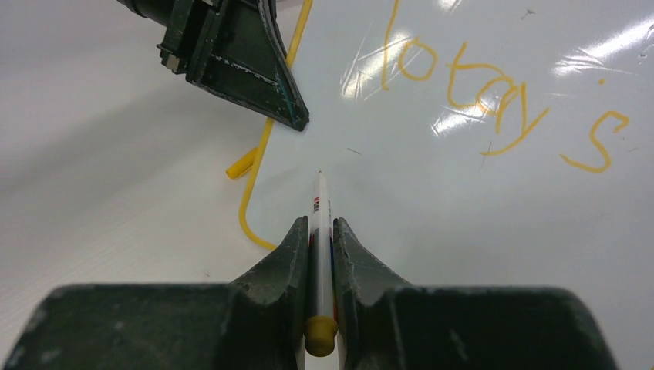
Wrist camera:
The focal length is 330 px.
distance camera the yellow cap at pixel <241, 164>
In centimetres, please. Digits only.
34.2
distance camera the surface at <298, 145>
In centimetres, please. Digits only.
25.9
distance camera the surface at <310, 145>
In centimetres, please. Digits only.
25.7
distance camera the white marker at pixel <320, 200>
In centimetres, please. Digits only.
17.2
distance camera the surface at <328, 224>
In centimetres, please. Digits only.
14.9
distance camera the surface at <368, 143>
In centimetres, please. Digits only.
24.7
